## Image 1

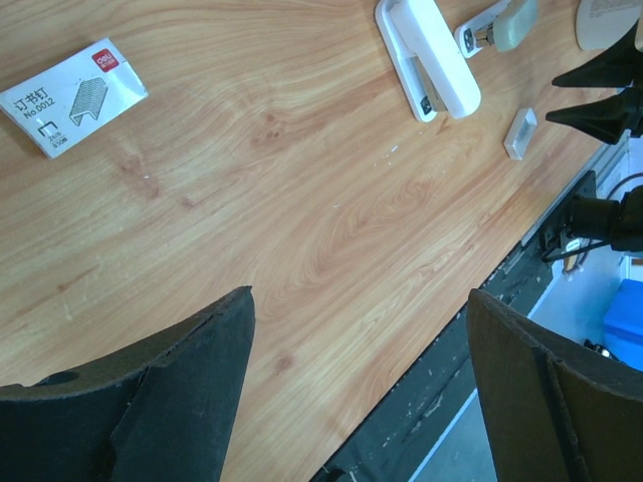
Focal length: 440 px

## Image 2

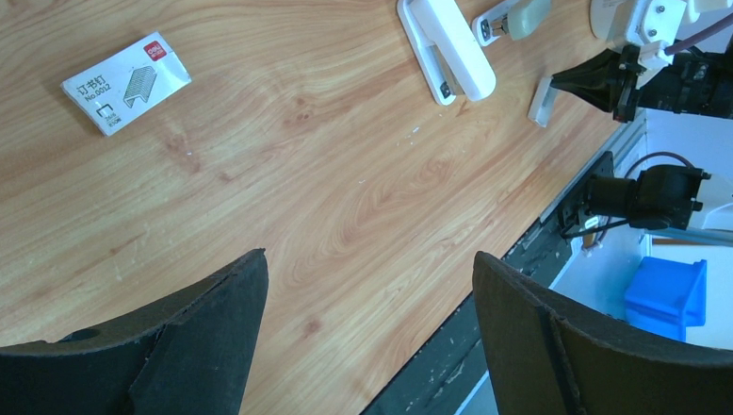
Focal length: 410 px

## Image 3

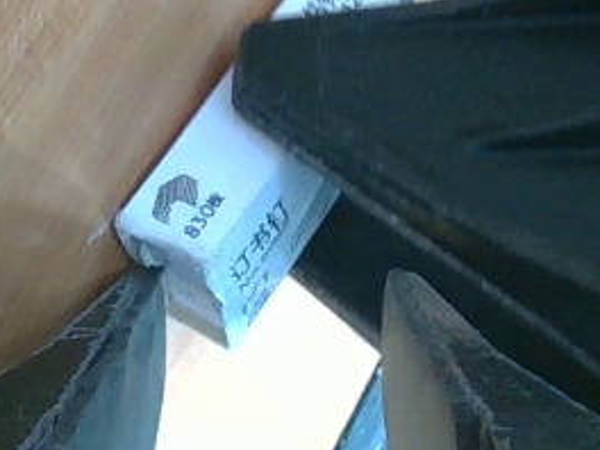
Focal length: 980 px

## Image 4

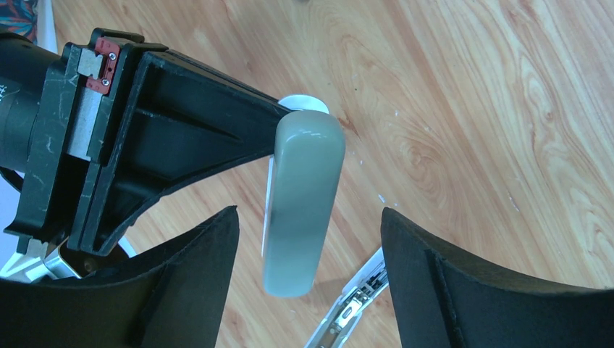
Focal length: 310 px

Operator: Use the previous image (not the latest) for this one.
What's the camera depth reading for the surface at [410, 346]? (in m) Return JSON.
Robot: {"estimate_m": 0.119}
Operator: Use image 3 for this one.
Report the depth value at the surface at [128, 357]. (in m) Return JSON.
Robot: {"estimate_m": 0.110}
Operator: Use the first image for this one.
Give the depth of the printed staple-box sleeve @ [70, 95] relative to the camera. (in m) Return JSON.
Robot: {"estimate_m": 0.204}
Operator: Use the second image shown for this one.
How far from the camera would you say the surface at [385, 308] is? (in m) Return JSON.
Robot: {"estimate_m": 0.386}
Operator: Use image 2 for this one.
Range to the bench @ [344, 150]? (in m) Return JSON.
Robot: {"estimate_m": 0.329}
